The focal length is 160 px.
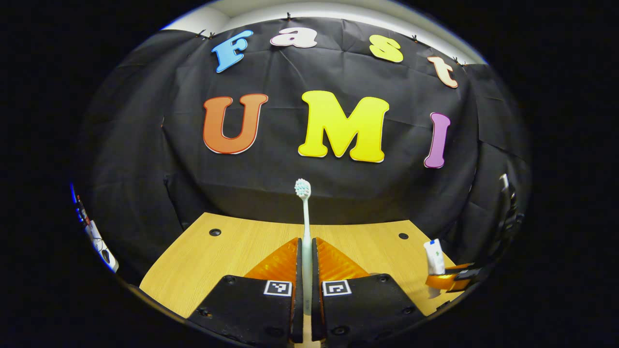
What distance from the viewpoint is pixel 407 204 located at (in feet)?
2.144

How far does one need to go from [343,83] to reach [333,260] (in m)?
0.657

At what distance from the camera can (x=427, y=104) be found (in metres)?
0.480

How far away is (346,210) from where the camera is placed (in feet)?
2.127

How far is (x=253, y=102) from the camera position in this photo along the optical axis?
0.527m

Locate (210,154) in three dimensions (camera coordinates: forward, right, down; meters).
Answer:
(0.547, -0.407, -0.105)

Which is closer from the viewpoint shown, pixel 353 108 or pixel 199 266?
pixel 199 266

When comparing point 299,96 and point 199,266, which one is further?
point 299,96

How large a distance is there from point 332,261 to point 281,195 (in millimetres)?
536

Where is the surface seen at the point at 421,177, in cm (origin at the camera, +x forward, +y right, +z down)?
(58.3, 52.8, 0.1)

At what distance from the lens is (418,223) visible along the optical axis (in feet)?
2.261

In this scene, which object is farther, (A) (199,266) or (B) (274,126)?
(B) (274,126)

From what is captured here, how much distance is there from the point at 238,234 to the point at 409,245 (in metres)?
0.729

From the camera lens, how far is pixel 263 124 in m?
0.551

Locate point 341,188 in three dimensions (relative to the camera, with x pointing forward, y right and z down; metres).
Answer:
(0.605, 0.133, 0.053)

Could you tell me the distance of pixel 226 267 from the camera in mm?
354

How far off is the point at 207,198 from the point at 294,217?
0.423 metres

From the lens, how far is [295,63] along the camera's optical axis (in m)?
0.486

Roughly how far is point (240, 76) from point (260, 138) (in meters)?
0.356

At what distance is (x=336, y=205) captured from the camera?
2.079 ft

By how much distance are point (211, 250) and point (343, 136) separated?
2.233ft
